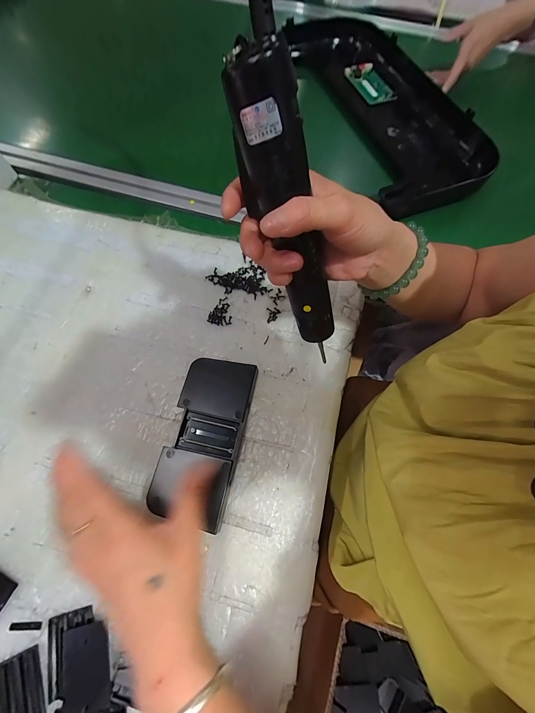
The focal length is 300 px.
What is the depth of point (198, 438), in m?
0.30
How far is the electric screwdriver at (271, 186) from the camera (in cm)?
21.5
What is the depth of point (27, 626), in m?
0.25
